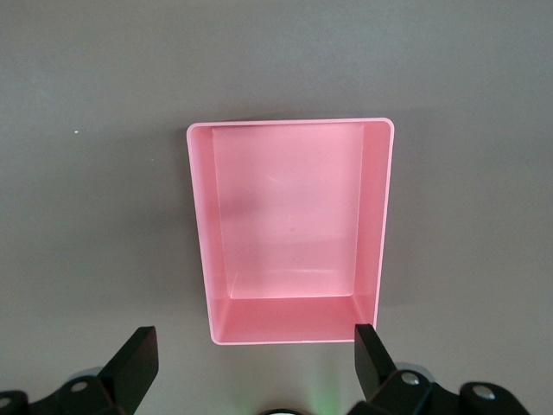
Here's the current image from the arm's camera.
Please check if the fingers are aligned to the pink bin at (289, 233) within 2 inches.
yes
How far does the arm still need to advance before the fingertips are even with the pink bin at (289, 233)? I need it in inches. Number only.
14.8
